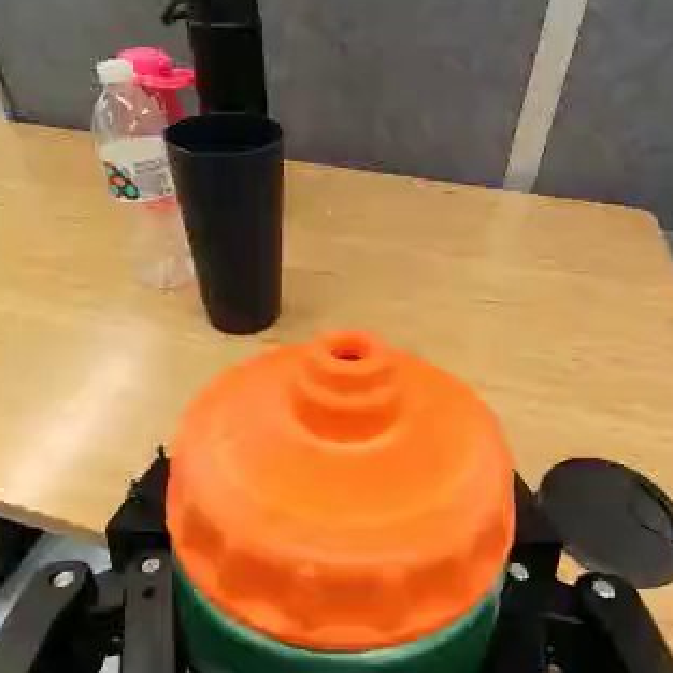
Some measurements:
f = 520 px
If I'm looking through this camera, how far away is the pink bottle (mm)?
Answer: 536
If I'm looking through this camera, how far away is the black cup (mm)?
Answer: 352
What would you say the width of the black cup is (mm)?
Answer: 72
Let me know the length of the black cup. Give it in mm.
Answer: 178
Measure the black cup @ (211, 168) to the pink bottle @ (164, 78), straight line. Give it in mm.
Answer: 261
